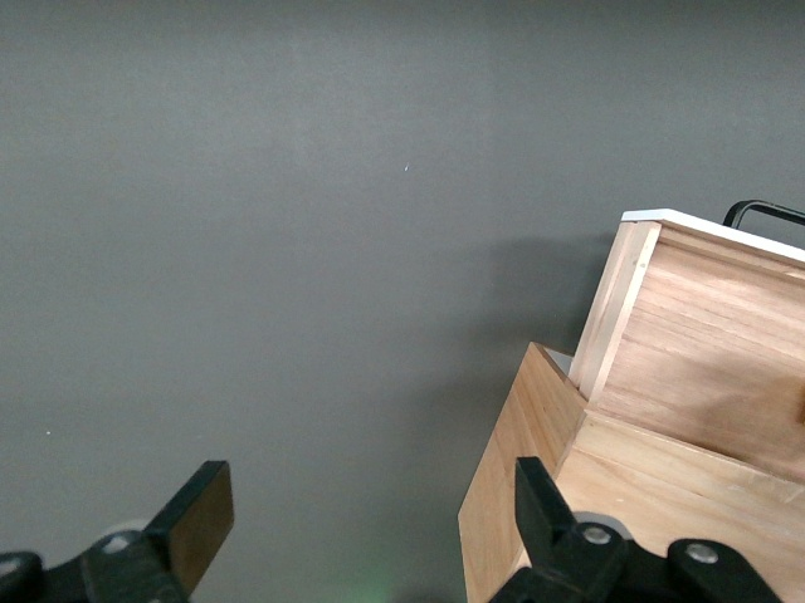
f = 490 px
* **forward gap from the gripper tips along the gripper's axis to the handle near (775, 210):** 0.260 meters
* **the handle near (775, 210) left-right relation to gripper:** right
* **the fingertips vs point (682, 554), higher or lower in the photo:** higher
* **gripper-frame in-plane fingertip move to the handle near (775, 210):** 0.324 meters to the right, then 0.122 meters up
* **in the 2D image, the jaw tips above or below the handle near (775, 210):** below
